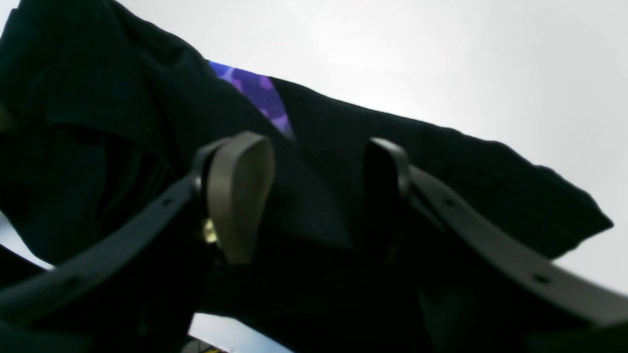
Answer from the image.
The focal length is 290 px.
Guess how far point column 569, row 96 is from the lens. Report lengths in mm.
228 millimetres

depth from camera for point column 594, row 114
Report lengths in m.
0.225 metres

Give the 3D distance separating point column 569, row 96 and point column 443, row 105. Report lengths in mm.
94 millimetres

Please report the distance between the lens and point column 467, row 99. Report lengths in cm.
23.8 centimetres

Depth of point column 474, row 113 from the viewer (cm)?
23.6 centimetres

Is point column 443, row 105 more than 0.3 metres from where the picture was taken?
no

